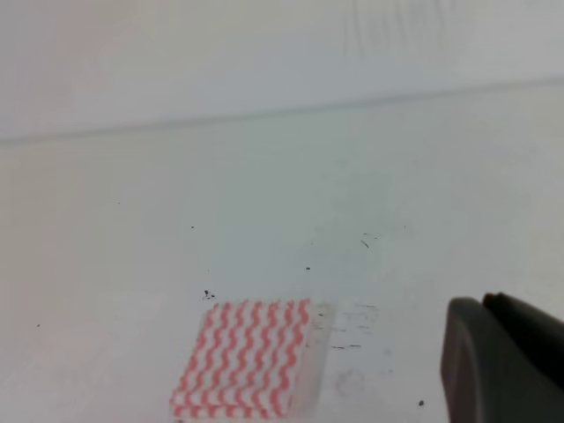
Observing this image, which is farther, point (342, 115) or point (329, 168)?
point (342, 115)

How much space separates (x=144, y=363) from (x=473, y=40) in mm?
530

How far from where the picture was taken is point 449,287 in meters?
0.440

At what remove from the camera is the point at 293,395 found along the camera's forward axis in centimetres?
39.1

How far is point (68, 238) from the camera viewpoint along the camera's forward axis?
2.163ft

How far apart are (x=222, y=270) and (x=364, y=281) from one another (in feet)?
0.475

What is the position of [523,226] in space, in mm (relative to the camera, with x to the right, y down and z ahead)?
(222, -1, 477)

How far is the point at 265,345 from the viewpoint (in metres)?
0.433

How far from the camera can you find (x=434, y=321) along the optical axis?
41.7 cm

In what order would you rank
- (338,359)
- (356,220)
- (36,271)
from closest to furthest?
1. (338,359)
2. (356,220)
3. (36,271)

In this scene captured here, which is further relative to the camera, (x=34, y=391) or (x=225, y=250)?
(x=225, y=250)

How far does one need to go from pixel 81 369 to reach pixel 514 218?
408mm

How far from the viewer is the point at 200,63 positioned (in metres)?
0.769

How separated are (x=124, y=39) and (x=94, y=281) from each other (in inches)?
15.05

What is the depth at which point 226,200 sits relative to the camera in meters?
0.637

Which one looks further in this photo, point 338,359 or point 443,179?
point 443,179

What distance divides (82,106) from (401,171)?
545mm

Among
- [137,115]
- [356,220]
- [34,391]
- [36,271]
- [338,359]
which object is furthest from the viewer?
[137,115]

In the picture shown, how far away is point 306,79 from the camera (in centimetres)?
74.4

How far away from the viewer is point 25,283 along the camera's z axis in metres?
0.606

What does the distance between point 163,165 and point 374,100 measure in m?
0.306

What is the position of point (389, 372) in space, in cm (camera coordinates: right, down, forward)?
(8.5, 10.5, 38.8)

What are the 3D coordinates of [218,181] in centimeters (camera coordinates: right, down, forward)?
(-6.8, -5.8, 67.7)
